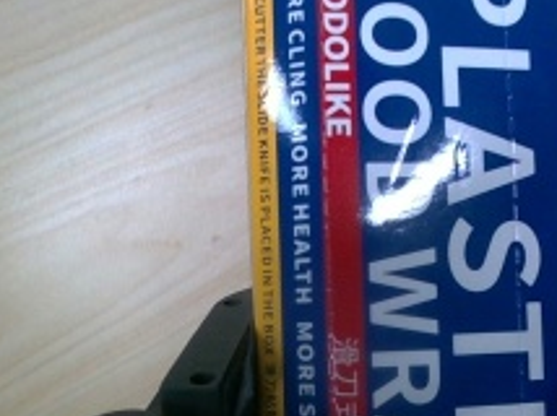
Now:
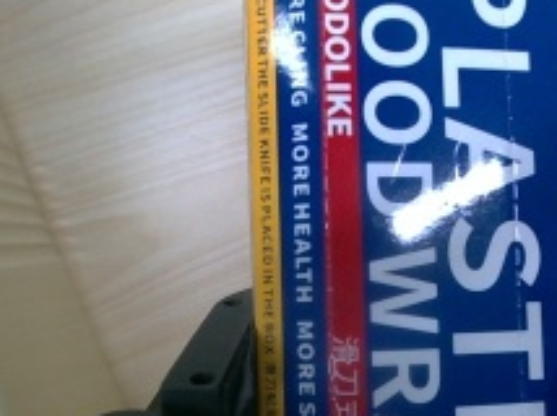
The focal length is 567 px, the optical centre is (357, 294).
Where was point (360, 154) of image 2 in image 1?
moved
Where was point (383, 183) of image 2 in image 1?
moved
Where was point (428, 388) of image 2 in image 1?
moved
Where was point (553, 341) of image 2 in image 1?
moved
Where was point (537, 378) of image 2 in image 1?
moved
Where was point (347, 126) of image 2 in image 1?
moved
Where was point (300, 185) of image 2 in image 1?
moved
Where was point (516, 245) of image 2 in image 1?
moved
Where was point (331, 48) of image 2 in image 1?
moved
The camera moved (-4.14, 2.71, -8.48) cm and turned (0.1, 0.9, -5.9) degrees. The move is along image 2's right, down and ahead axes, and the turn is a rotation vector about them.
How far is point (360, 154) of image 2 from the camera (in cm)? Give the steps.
Match in image 1: it moved, so can't triangulate
Depth by eye ≈ 8.7 cm
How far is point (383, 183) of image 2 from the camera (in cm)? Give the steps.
Match in image 1: it moved, so can't triangulate
Depth by eye ≈ 8.7 cm
